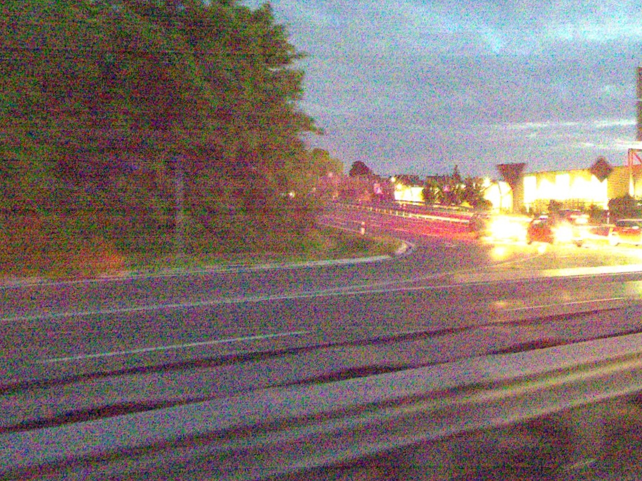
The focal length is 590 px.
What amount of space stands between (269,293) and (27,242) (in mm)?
10714

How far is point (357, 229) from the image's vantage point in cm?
5106

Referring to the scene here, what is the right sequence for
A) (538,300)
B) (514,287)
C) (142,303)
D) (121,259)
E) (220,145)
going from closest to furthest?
1. (538,300)
2. (142,303)
3. (514,287)
4. (121,259)
5. (220,145)

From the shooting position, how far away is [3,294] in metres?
13.4

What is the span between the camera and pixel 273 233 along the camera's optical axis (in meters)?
26.3

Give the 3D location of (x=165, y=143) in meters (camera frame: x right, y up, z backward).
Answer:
(-5.38, 3.32, -22.11)

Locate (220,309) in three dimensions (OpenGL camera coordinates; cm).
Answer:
(-158, -108, -1019)

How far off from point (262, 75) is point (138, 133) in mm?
5647

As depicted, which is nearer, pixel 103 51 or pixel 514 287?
pixel 514 287

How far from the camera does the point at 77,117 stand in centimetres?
2175

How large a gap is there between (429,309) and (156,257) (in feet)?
45.5

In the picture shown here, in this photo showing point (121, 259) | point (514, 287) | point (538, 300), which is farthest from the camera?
point (121, 259)

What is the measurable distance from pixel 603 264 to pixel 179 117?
1610 centimetres

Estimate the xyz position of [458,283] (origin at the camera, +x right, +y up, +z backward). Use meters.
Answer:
(3.09, -0.94, -13.17)

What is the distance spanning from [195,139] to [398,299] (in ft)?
43.5

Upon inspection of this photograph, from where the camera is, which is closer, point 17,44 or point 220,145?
point 220,145

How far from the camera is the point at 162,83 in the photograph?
78.5 feet

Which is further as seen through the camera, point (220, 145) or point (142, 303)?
point (220, 145)

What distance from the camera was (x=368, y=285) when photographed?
1300 centimetres

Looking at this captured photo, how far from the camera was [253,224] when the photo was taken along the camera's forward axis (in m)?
25.1

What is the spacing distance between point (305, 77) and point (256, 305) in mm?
27480

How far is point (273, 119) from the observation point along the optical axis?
24.5m

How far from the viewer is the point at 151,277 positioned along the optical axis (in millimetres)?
16367
